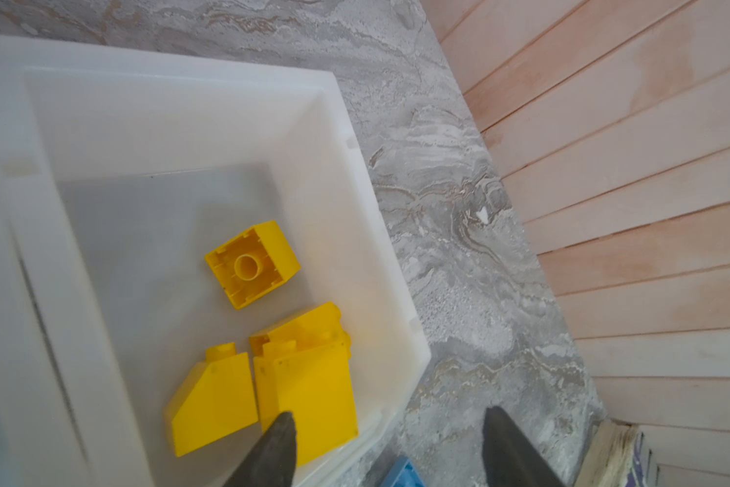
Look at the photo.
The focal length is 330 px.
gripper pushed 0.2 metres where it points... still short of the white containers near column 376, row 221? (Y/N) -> N
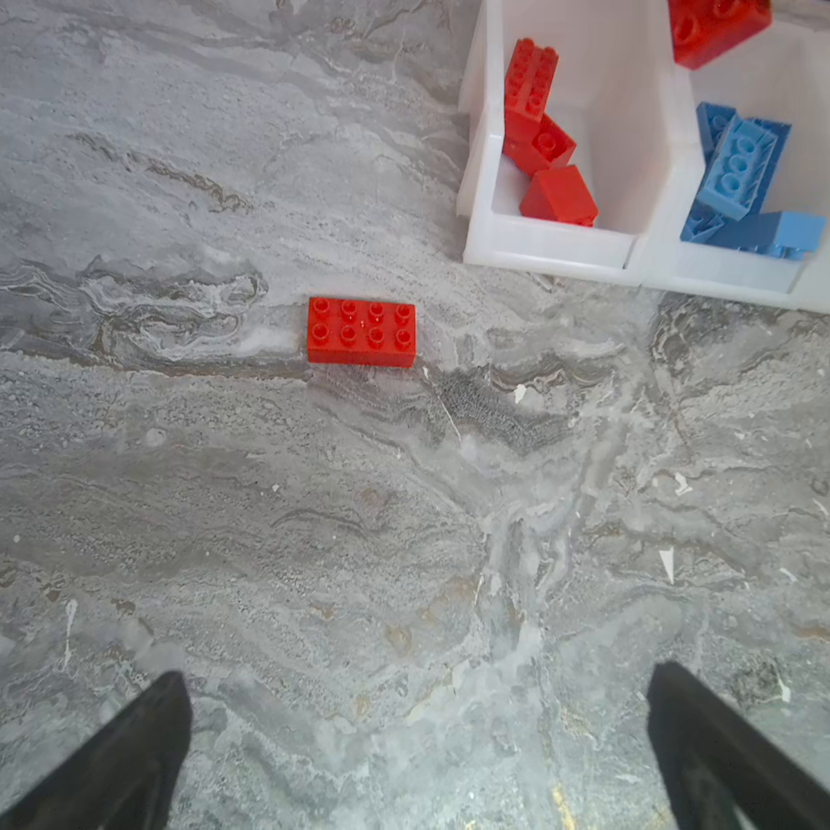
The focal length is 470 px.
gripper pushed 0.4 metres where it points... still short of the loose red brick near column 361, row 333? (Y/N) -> N
